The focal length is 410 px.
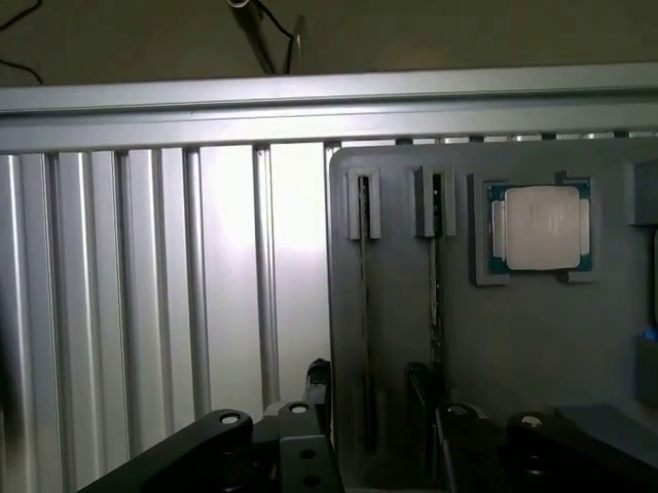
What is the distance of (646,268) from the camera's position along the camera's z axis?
0.213 m

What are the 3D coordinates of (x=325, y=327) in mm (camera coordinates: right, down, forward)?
(-2, 42, 224)

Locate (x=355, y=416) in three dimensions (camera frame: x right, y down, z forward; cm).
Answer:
(1.4, 8.8, 21.4)

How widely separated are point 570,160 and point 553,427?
0.166 m

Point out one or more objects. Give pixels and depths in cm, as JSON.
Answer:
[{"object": "thin ram", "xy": [365, 308], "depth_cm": 21.2}]

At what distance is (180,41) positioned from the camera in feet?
3.538

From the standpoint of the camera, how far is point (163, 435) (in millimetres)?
228

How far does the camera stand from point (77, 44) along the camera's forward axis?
1081 millimetres

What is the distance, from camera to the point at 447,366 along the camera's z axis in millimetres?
216

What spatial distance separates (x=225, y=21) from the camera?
107.8 cm

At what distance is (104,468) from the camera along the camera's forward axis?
0.229 m

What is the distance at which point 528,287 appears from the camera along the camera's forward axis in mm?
214

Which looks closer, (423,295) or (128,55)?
(423,295)

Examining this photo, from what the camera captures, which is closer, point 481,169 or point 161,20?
point 481,169

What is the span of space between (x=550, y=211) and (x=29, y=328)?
0.951 feet

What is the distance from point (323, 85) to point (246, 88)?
43 millimetres

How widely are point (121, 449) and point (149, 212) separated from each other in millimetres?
137

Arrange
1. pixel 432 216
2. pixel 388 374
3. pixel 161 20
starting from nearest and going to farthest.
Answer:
pixel 432 216, pixel 388 374, pixel 161 20
